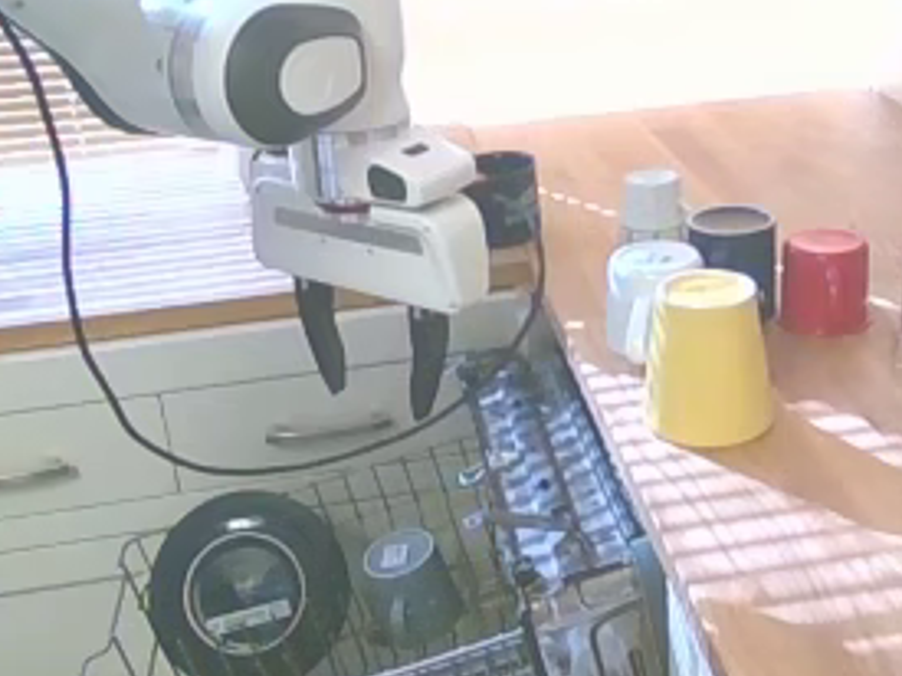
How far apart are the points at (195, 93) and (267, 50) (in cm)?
5.3
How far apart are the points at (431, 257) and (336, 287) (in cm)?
13.4
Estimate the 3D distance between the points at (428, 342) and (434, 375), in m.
0.034
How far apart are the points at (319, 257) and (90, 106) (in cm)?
18.9
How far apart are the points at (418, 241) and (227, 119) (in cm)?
16.2
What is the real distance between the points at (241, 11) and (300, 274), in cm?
25.4
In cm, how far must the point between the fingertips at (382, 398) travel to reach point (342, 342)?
5.4
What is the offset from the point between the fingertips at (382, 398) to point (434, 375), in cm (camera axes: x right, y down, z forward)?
4.4, -1.9, -3.5
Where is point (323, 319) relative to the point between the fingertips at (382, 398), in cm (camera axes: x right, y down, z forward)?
-4.3, -6.0, -1.1
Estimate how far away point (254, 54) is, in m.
0.743
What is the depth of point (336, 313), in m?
0.972
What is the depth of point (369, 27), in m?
0.827
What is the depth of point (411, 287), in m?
0.884
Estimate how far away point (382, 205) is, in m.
0.859
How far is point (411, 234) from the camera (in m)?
0.870
